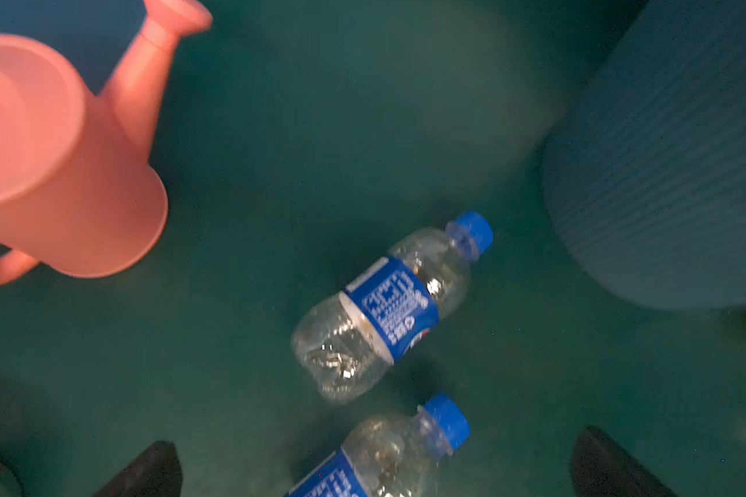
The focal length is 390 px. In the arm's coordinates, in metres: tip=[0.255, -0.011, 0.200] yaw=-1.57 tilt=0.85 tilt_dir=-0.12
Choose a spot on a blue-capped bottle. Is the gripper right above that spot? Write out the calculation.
Blue-capped bottle: at (359, 331)
Spot straight below the gripper: (329, 418)
Gap right in the image ≈ 0.014 m
Gap up in the image ≈ 0.046 m
Image right, in the arm's axes = (cos(yaw), sin(yaw)) = (cos(-1.57), sin(-1.57)) = (0.001, -1.000)
Image up, in the arm's axes = (-sin(yaw), cos(yaw)) = (1.000, 0.001)
Move = gap right × image right + gap up × image up = 0.014 × (0.001, -1.000) + 0.046 × (1.000, 0.001) = (0.046, -0.014) m
Goal = tip + move = (0.255, -0.011) + (0.046, -0.014) = (0.301, -0.025) m
Length of the move = √(0.046² + (-0.014)²) = 0.048 m
Lined up (within 0.02 m)? 0.048 ≥ 0.02, so no
